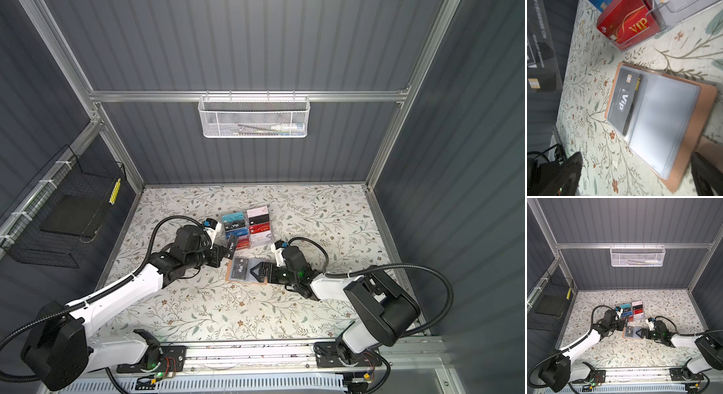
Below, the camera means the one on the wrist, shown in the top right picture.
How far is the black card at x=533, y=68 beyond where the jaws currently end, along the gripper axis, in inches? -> Approximately 2.1 inches.
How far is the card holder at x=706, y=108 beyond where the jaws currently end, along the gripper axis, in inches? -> Approximately 0.7 inches.
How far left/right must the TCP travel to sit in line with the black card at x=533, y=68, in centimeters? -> Left by 10.5 centimeters.
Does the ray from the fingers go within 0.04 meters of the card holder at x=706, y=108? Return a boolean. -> False
